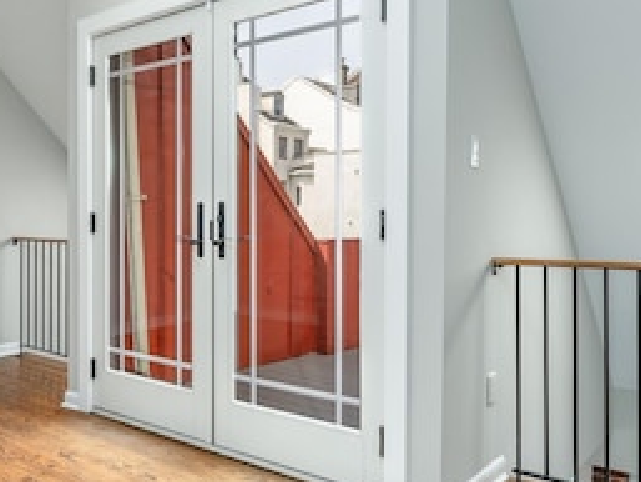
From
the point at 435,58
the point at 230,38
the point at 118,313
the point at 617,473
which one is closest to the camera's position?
the point at 435,58

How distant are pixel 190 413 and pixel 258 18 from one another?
1.77 meters

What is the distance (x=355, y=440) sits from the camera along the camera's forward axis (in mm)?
2674

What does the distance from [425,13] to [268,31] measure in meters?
0.73

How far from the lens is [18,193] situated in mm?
5061

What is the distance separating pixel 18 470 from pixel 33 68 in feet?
9.75

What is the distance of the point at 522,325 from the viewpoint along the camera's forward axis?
3259 mm

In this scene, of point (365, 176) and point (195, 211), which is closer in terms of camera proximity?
point (365, 176)

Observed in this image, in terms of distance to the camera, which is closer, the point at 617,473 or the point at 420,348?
the point at 420,348

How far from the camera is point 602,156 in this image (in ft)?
11.3

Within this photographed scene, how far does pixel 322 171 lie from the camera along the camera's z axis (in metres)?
2.73

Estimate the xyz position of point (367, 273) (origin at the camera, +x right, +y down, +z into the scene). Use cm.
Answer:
(16, 12, 262)

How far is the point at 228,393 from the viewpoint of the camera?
3.05m

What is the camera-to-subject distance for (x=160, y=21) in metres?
3.28

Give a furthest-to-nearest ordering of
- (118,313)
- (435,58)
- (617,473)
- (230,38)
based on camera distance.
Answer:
(617,473)
(118,313)
(230,38)
(435,58)

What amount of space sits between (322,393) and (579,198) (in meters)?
1.77

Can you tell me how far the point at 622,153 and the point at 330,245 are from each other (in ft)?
5.05

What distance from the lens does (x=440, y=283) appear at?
8.00ft

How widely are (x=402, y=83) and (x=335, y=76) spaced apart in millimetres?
323

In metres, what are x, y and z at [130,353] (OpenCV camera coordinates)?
(-0.98, 0.57, 3.51)

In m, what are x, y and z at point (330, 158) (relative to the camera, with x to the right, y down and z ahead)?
(0.03, -0.32, 2.71)

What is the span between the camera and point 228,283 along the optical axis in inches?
119

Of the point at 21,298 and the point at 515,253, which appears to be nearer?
the point at 515,253
